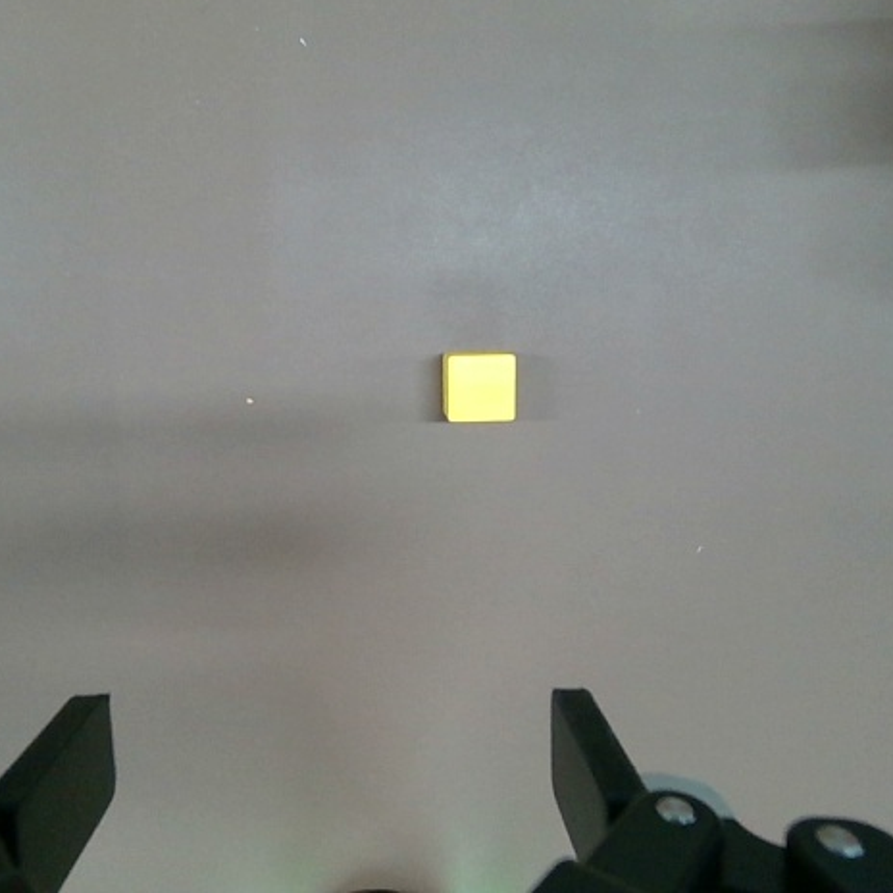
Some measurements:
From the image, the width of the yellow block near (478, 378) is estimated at 53 mm.
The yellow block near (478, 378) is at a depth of 550 mm.
